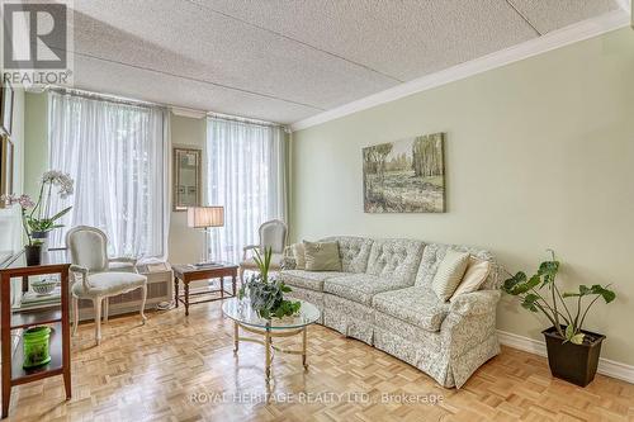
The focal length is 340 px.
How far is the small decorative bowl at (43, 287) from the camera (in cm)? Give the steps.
Edge pixels: (32, 289), (56, 285)
Actual span ≈ 19.4 cm
Span in the image = √((56 - 32)² + (289 - 285)²) = 24 px
Depth = focal length × actual span / span in the image = 340 × 19.4 / 24 = 274.8 cm
